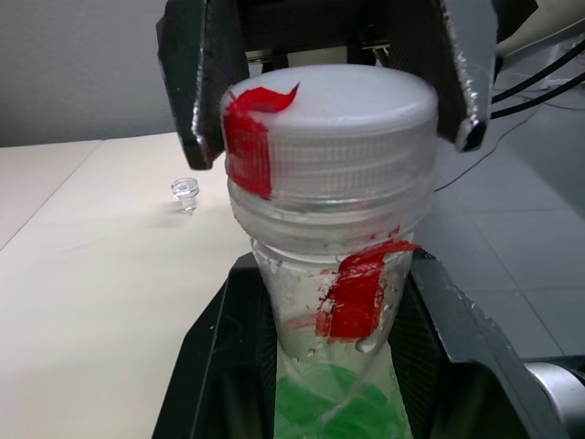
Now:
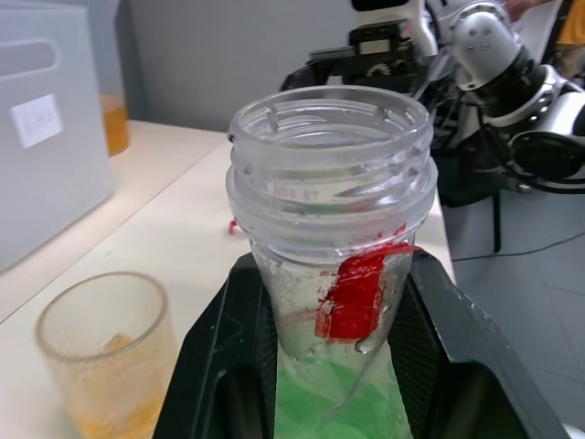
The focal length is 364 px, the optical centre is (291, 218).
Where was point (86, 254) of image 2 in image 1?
out of view
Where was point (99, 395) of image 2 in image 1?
out of view
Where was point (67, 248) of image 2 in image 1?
out of view
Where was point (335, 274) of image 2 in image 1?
moved
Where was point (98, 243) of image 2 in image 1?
out of view
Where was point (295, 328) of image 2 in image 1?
moved
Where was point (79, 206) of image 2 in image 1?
out of view
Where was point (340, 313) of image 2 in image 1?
on the gripper
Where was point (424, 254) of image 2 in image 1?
on the gripper
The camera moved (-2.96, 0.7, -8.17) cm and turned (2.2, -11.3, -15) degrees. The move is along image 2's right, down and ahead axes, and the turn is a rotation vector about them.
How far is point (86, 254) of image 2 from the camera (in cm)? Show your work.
Match in image 1: out of view, so can't triangulate
Depth: about 39.3 cm
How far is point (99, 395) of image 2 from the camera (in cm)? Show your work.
Match in image 1: out of view, so can't triangulate
Depth: about 19.9 cm
